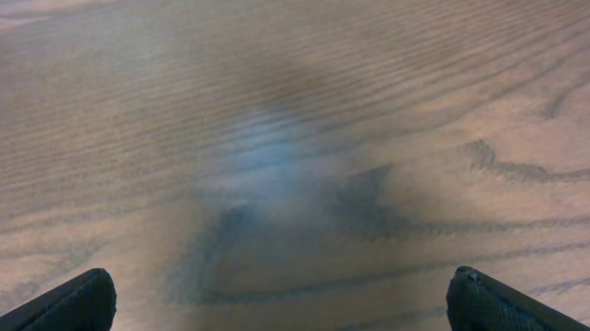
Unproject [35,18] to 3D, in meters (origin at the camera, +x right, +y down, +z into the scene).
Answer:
(-0.188, -0.107, 0.240)

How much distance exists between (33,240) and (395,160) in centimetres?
19.9

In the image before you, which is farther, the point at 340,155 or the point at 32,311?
the point at 340,155

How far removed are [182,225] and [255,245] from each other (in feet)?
0.132

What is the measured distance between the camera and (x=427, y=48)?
0.754 ft

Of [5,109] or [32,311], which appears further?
[5,109]

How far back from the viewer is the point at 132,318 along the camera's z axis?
0.158m

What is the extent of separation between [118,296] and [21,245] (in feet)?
0.203

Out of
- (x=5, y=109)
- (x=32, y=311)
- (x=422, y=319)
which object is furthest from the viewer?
(x=5, y=109)

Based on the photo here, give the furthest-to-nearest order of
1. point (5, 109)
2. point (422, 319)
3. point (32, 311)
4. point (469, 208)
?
point (5, 109) > point (469, 208) > point (422, 319) > point (32, 311)

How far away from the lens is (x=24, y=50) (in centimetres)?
22.7

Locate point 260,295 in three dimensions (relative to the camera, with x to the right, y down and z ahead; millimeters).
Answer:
(-16, 62, 164)

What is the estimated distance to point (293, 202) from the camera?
184 mm

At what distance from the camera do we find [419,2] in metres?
0.248

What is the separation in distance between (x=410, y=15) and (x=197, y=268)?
0.704 ft

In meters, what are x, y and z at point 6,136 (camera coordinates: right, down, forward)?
(-0.174, -0.018, 0.198)

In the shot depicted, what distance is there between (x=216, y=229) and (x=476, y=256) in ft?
0.430

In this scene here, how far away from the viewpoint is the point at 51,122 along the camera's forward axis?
0.203m

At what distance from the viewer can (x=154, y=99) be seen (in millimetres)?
211

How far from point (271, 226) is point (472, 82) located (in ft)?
0.503

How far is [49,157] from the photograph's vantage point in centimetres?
19.3

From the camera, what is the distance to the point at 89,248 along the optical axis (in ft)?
0.560

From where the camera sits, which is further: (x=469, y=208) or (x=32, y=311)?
(x=469, y=208)
